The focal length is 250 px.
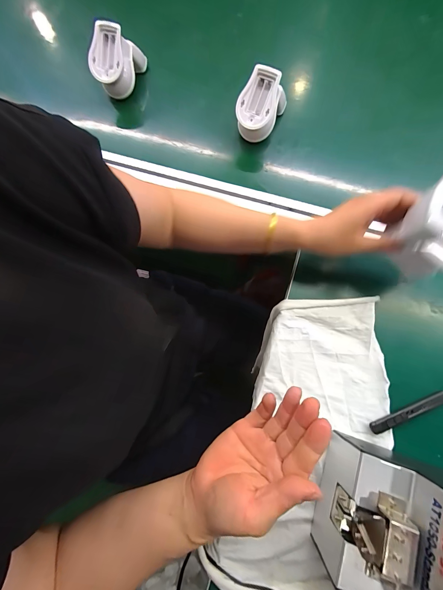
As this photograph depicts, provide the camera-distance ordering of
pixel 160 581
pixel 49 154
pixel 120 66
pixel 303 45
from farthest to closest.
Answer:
pixel 303 45, pixel 160 581, pixel 120 66, pixel 49 154

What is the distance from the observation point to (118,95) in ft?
1.539

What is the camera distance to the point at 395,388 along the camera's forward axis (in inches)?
22.05

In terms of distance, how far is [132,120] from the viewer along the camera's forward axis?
123.6 centimetres

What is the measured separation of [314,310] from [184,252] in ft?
2.584

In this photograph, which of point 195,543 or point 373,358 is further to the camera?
point 373,358

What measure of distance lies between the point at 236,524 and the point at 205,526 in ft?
0.139

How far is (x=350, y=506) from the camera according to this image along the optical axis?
0.257m

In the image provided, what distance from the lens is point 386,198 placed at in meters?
0.297

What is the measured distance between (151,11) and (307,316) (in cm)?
114.4

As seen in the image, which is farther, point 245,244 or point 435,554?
point 245,244

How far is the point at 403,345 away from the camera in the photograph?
23.77 inches

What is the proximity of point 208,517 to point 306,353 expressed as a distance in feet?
0.752

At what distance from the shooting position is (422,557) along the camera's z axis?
0.723 feet

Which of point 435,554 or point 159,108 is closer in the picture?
point 435,554

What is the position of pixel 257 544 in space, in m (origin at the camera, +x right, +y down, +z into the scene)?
(0.044, 0.309, 0.305)

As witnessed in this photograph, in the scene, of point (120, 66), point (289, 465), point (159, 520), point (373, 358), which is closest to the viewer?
point (289, 465)

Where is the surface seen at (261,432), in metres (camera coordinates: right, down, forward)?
(0.041, 0.141, 0.252)

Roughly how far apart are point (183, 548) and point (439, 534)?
225 mm

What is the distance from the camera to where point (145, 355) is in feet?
0.965

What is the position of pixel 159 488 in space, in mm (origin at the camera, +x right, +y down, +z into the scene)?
(-69, 214, 273)

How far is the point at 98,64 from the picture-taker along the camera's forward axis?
0.430 m

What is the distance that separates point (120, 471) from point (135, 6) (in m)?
1.348
